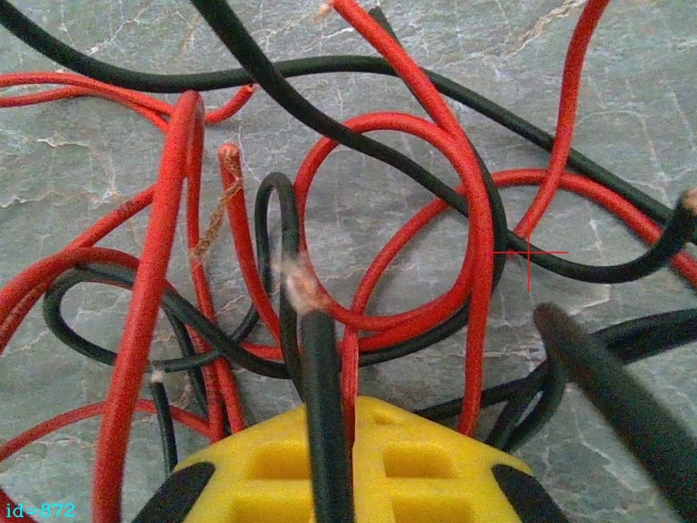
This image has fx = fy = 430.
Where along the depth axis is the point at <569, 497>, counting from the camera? about 0.086 m
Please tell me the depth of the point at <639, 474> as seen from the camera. about 0.083 m
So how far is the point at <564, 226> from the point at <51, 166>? about 0.159 m
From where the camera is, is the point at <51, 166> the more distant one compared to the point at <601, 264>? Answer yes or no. yes
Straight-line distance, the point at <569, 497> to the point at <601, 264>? about 0.049 m
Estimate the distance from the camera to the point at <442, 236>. about 0.101 m
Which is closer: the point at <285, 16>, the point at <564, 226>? the point at <564, 226>
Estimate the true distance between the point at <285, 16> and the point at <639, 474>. about 0.142 m
